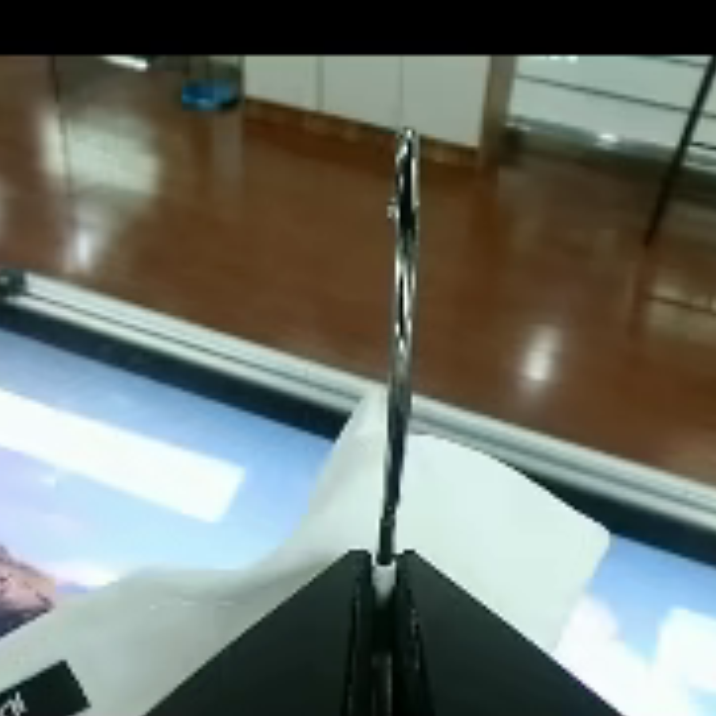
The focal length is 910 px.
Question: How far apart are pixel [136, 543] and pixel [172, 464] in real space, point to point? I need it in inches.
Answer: I get 4.4 inches.

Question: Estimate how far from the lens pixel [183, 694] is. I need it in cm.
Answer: It's 10.7 centimeters away.

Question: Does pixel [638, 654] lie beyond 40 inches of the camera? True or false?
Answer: false

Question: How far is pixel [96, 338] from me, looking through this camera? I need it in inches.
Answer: Maybe 41.7 inches.

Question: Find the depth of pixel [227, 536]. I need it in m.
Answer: 0.823 meters.

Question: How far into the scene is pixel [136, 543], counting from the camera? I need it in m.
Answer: The camera is 0.803 meters from pixel [136, 543].

